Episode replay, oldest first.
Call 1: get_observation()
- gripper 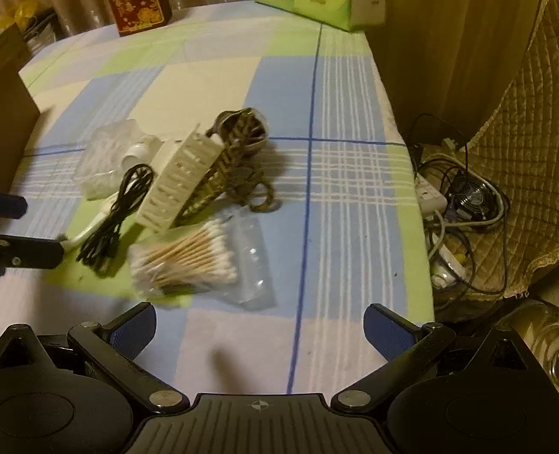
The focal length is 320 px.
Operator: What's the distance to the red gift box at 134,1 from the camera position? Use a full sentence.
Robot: The red gift box at 134,1 is at a depth of 47.7 centimeters.
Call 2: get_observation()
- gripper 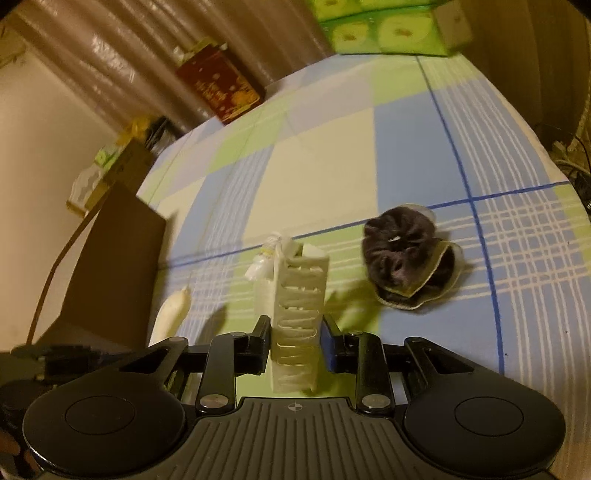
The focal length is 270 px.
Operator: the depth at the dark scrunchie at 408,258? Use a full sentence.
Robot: The z-distance from the camera to the dark scrunchie at 408,258 is 14.8 centimeters.
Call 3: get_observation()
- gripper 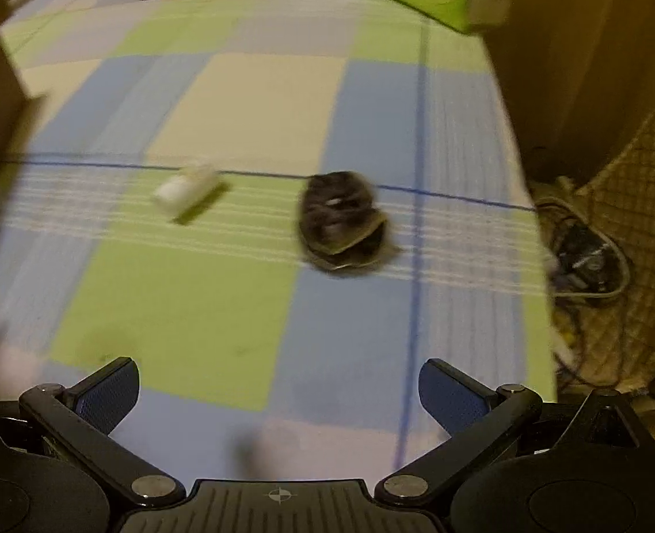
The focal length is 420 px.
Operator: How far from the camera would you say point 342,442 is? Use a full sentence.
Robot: Point 342,442 sits 21.9 centimeters from the camera.
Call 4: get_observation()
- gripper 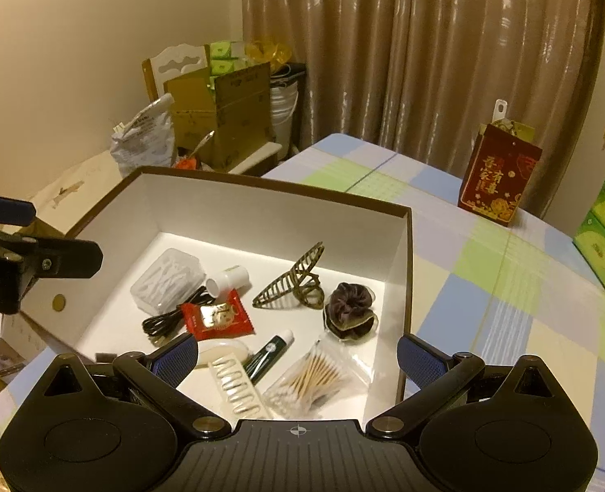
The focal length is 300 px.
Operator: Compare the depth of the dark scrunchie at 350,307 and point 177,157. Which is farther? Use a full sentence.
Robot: Comparing how far the dark scrunchie at 350,307 and point 177,157 are from the camera, the farther is point 177,157.
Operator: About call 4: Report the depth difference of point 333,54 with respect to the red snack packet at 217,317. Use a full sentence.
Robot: The difference in camera distance, point 333,54 minus the red snack packet at 217,317, is 112.7 centimeters.
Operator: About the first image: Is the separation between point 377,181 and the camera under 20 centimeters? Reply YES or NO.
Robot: NO
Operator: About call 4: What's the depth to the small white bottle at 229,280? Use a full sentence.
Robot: The distance from the camera to the small white bottle at 229,280 is 34.2 centimeters.
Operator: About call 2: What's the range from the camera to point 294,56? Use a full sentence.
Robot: The estimated depth of point 294,56 from the camera is 125.0 centimeters.
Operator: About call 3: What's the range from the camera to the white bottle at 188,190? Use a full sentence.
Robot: Seen from the camera, the white bottle at 188,190 lies at a depth of 29.5 centimeters.
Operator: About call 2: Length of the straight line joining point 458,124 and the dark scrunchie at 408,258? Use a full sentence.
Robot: As the crow flies, point 458,124 to the dark scrunchie at 408,258 is 17.8 centimeters.
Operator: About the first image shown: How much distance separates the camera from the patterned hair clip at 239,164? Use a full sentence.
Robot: The patterned hair clip at 239,164 lies at roughly 24.9 centimeters from the camera.
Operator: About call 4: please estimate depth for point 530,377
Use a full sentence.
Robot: The z-distance from the camera to point 530,377 is 6.8 centimeters.
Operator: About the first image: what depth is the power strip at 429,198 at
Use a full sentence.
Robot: The scene depth at the power strip at 429,198 is 58.8 centimeters.
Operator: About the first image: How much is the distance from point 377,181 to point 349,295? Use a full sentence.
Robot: The estimated distance from point 349,295 to point 377,181 is 11.0 centimeters.
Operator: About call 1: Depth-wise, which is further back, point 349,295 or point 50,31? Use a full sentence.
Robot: As for point 349,295 and point 50,31, the farther away is point 50,31.
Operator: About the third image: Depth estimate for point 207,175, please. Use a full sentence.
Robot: Point 207,175 appears at a camera distance of 30.3 centimeters.
